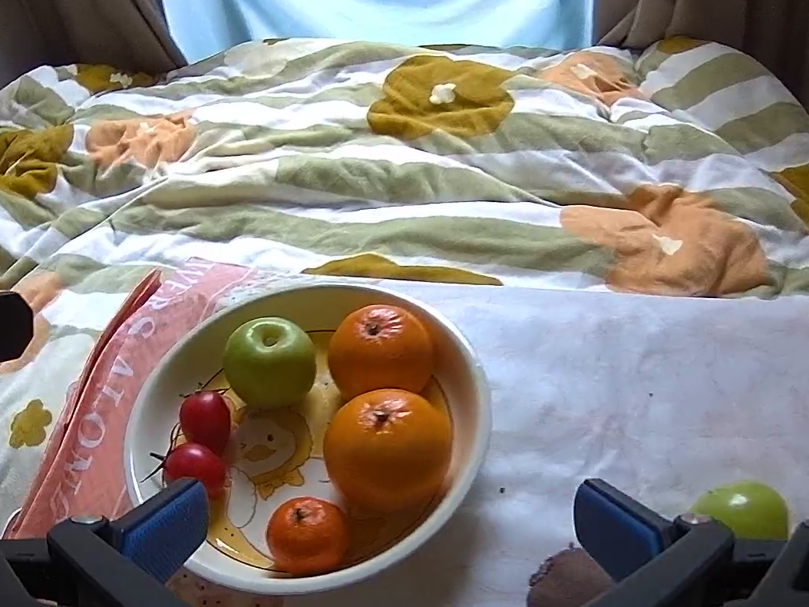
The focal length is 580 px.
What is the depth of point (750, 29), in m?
0.98
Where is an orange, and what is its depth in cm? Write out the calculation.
Position in the image: (384, 442)
Edges: (323, 451), (450, 451)
Apparent size = 450 − 323 = 127 px
Actual size ≈ 5.9 cm
Depth = focal length × actual size ÷ apparent size = 580 × 5.9 ÷ 127 = 26.9 cm
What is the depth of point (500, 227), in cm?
70.4
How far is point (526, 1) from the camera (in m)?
1.25
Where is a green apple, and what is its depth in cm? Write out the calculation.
Position in the image: (269, 356)
Edges: (223, 363), (315, 363)
Apparent size = 315 − 223 = 92 px
Actual size ≈ 5.2 cm
Depth = focal length × actual size ÷ apparent size = 580 × 5.2 ÷ 92 = 32.8 cm
